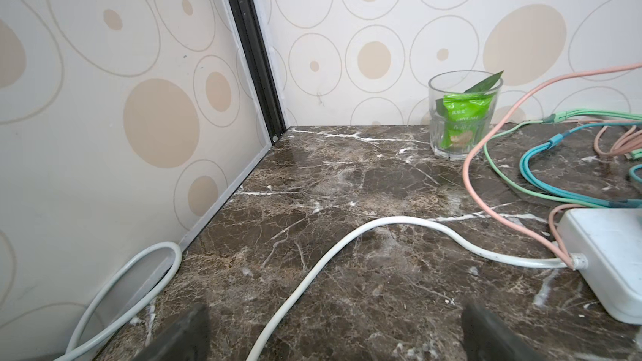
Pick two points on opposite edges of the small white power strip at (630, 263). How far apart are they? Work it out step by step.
True span ≈ 8.6 cm
Edge pixels: (630, 208), (630, 323)
Span in the image = 323 - 208 = 115 px
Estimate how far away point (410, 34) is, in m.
0.41
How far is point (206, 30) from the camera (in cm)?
38.7
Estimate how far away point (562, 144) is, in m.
0.34
